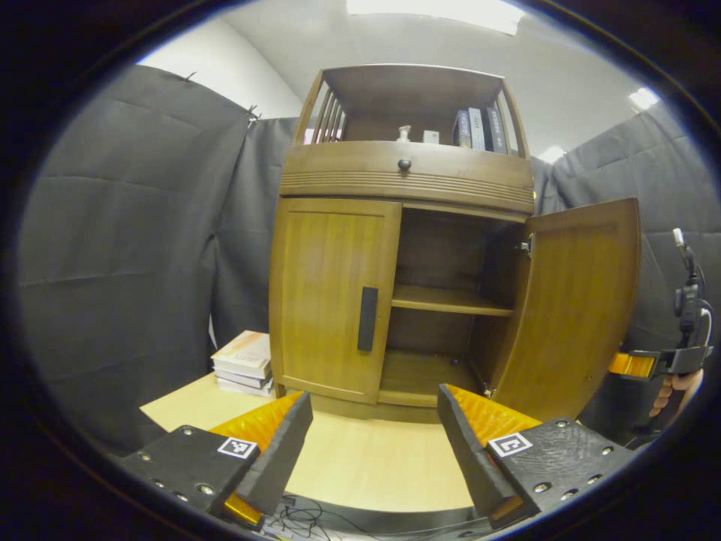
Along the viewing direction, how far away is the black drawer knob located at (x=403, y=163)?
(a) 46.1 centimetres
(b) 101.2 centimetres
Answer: a
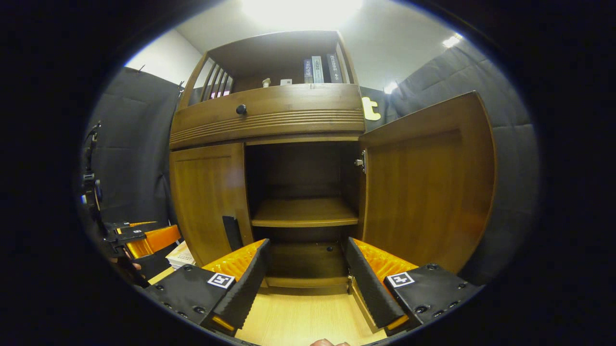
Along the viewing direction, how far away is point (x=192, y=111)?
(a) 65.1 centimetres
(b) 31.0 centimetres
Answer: b
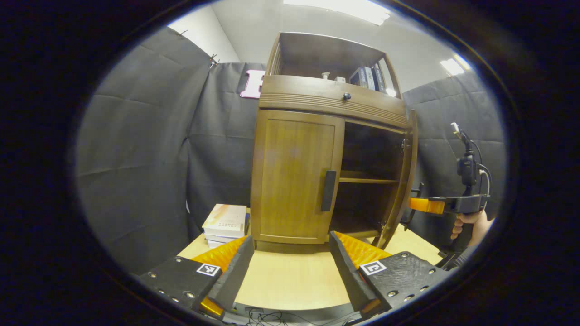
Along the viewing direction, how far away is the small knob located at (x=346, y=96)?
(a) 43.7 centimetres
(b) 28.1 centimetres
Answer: a
